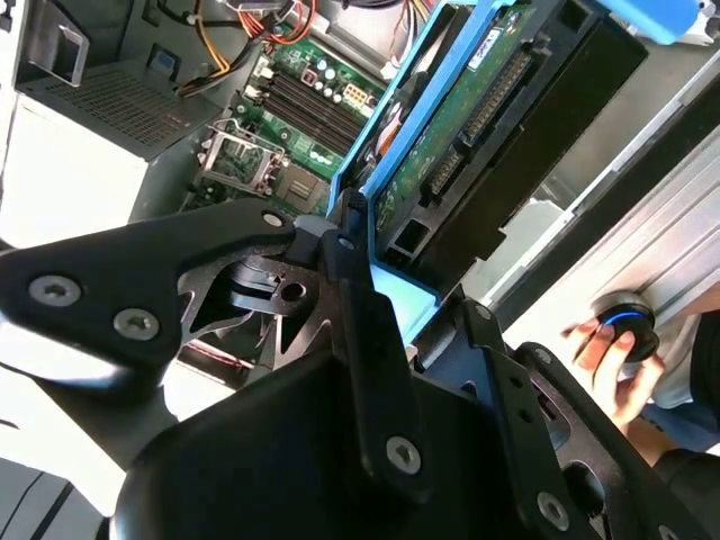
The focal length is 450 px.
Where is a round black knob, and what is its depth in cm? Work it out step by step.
Position in the image: (623, 309)
Opposite edges: (610, 293), (651, 355)
Apparent span = √((651 − 610)² + (355 − 293)²) = 74 px
True span ≈ 7.6 cm
Depth = focal length × true span ÷ apparent span = 450 × 7.6 ÷ 74 = 46.2 cm
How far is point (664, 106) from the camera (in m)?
0.237
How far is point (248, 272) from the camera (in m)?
0.105
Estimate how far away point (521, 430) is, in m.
0.083
